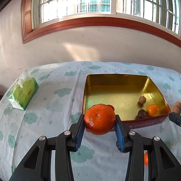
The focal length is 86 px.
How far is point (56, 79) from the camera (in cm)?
35.5
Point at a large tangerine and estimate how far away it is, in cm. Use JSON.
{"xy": [99, 119], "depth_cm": 9.5}
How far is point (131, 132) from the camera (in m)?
0.076
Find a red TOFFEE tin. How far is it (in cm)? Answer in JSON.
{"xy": [147, 124], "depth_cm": 18.5}
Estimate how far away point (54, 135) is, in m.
0.178
